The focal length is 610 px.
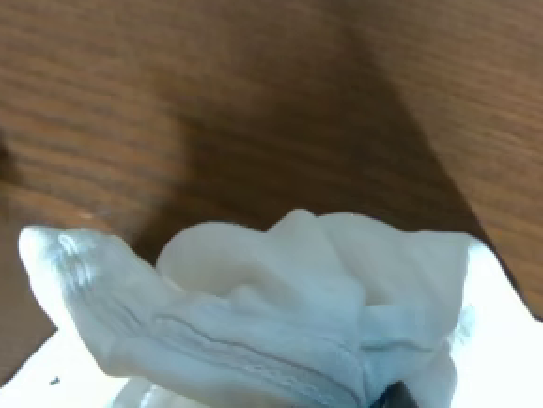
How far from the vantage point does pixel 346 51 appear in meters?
0.316

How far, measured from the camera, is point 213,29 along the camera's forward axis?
0.313 m

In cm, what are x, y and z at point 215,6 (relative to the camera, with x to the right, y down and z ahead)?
(-2.8, -10.0, 31.5)

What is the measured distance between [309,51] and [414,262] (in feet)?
0.395

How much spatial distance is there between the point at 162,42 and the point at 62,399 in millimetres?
169

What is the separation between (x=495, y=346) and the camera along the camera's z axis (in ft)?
0.962

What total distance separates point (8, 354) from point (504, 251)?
0.240 metres

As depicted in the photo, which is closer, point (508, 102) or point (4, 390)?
point (4, 390)

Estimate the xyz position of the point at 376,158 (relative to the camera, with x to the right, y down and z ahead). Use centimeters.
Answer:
(5.4, -2.3, 30.9)

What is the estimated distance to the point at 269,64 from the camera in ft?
1.025

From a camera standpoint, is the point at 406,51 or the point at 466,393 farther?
the point at 406,51

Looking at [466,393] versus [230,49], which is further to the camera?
[230,49]

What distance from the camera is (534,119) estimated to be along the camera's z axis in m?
0.317

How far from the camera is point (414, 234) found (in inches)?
11.66

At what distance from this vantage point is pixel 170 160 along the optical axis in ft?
0.992

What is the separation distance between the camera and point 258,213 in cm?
30.1

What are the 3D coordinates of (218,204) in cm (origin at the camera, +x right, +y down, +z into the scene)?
(-2.4, 0.0, 30.1)

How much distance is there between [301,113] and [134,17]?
0.310 feet

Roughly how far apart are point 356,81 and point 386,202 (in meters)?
0.065

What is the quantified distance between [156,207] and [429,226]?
134 mm

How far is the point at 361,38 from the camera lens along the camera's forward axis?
0.318m
